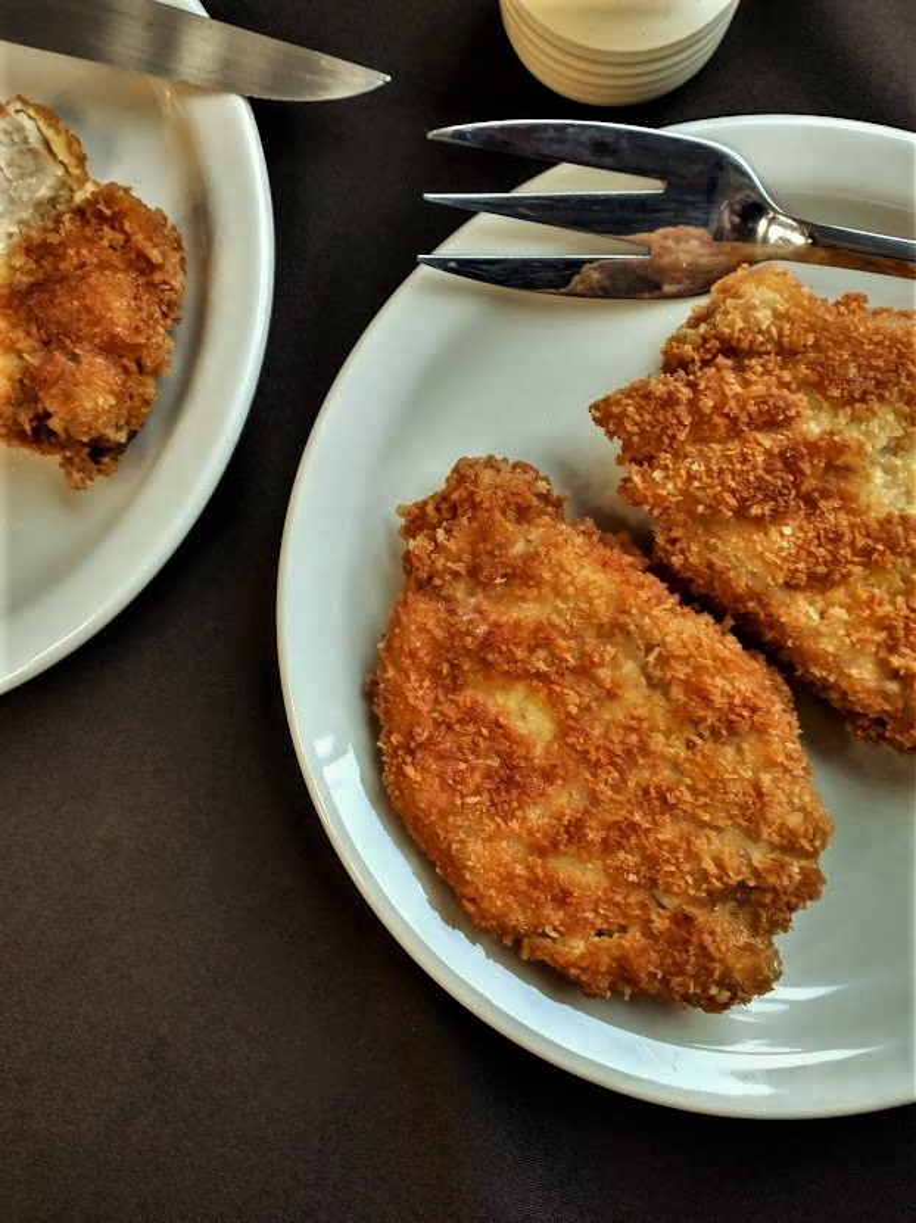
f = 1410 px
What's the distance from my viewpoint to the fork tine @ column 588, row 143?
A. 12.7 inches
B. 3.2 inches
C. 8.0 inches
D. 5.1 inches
A
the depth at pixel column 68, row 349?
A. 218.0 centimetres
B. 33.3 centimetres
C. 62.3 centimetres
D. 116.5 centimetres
B
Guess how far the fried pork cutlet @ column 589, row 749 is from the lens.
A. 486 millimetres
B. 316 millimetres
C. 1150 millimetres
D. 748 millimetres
B
